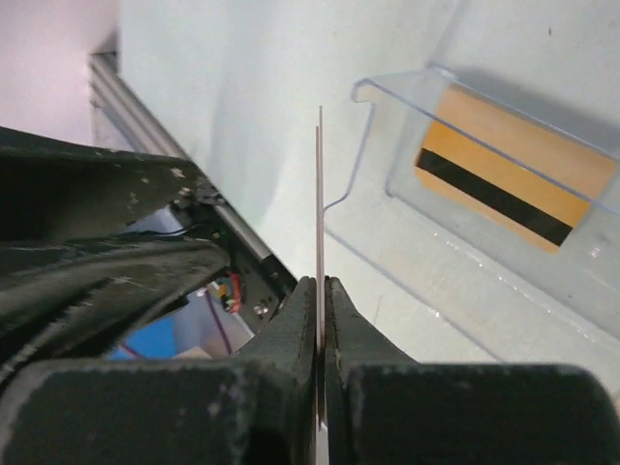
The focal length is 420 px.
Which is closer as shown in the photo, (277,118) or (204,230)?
(277,118)

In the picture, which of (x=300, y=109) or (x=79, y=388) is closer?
(x=79, y=388)

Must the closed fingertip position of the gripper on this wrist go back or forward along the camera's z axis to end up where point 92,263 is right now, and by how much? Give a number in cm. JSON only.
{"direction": "back", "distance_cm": 3.5}

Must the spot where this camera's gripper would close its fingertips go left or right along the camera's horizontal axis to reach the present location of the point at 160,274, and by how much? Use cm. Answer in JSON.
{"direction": "left", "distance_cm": 5.0}

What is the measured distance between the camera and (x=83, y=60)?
0.551 m

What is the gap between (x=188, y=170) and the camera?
0.518 feet

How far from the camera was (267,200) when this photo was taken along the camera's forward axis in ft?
1.289

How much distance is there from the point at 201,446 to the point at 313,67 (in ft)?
0.975

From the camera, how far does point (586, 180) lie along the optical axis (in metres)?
0.197

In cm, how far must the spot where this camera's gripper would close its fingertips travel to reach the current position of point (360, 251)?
18.5

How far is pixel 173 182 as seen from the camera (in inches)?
6.20

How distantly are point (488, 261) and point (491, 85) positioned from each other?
4.07 inches

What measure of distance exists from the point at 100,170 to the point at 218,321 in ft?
1.385

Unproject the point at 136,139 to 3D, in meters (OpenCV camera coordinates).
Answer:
(-0.224, -0.120, 0.544)

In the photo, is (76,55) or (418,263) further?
(76,55)

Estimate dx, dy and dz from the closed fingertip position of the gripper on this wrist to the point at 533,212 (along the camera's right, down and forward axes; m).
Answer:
(0.113, -0.028, 0.065)

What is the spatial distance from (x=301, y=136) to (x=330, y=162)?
35mm

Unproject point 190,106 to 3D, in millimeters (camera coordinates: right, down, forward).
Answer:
(-122, -129, 429)

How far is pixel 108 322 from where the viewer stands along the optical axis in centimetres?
13.6

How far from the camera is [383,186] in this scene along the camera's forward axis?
291 mm

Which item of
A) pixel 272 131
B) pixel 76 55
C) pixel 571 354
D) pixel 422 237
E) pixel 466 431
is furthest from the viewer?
pixel 76 55

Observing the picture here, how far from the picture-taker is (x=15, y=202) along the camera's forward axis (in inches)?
5.56

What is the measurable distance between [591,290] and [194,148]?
0.383m

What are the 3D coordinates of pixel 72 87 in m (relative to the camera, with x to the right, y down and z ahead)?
(-0.322, -0.196, 0.571)

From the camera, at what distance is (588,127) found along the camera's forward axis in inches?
7.53

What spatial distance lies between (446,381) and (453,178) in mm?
224

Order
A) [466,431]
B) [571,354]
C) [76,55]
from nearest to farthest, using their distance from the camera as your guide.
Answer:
[466,431]
[571,354]
[76,55]
